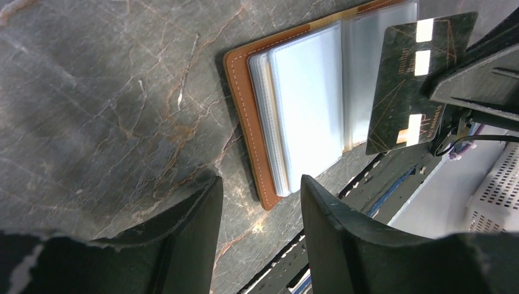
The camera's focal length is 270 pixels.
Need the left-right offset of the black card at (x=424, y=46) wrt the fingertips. 9.0 centimetres to the right
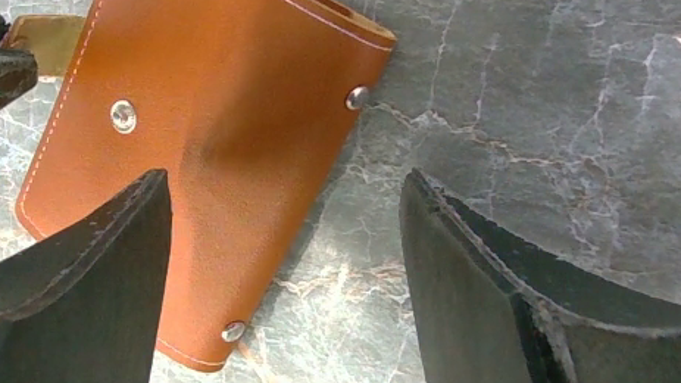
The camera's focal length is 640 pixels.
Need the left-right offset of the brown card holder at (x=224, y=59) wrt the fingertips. 1.5 centimetres to the left
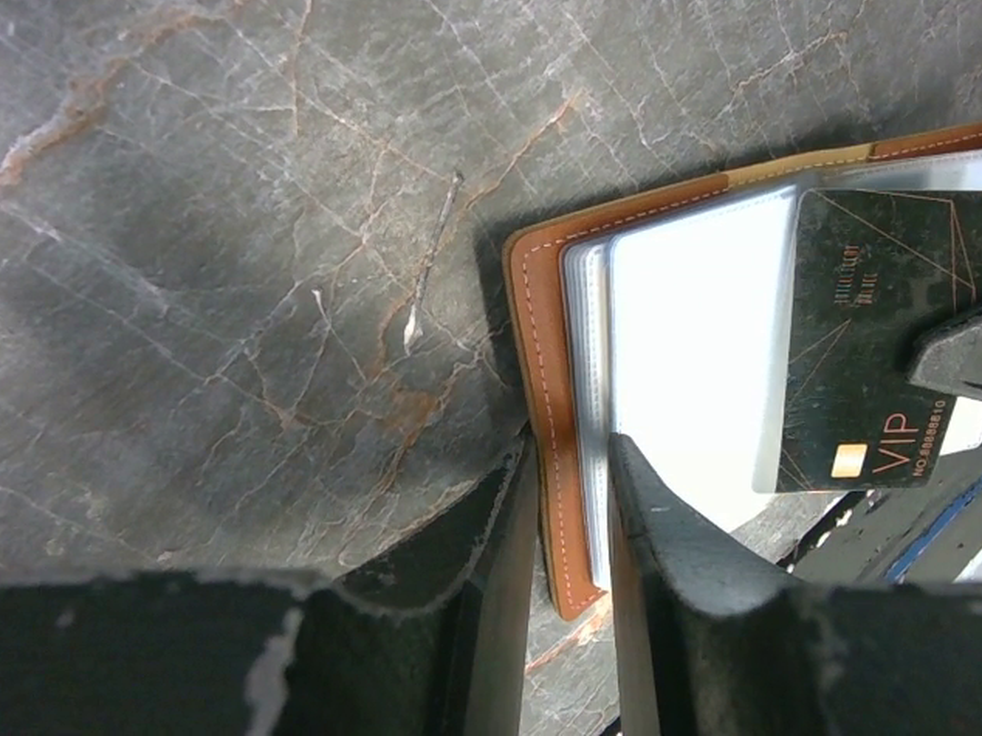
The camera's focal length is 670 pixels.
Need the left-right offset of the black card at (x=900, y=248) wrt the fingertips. 8.0 centimetres to the right
